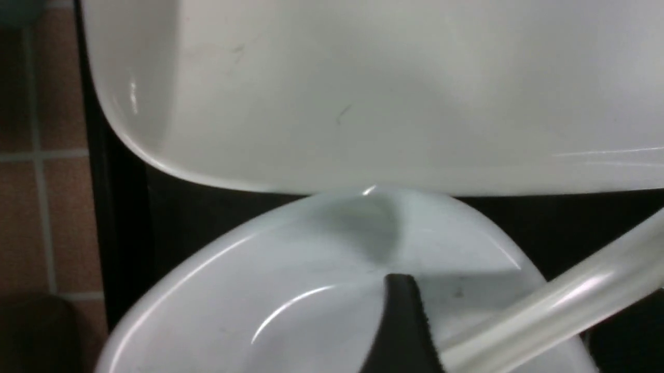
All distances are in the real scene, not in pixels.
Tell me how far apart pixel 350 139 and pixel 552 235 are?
0.07 metres

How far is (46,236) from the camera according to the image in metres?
0.14

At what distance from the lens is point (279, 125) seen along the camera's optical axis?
0.441 feet

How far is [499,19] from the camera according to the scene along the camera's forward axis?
130 mm

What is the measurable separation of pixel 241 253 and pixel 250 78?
1.96 inches

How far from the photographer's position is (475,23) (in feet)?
0.43

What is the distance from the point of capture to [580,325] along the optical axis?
13.4 centimetres

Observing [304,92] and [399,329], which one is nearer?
[399,329]

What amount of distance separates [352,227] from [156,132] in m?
0.06

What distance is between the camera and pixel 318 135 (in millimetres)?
134

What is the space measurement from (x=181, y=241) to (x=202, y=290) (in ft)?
0.06

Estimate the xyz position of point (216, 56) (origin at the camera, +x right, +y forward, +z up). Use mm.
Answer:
(-34, 133, 39)

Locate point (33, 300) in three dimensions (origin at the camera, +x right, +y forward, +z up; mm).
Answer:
(-93, 145, -33)

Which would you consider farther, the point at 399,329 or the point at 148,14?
the point at 148,14

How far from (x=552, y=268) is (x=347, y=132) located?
2.86 inches

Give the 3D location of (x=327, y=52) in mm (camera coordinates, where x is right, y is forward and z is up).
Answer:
(-2, 132, 40)

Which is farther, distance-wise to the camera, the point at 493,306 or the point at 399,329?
the point at 493,306

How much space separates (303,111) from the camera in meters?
0.13

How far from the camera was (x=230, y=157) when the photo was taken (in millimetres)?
134

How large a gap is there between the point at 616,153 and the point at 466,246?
0.05 m

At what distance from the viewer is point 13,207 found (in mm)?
144
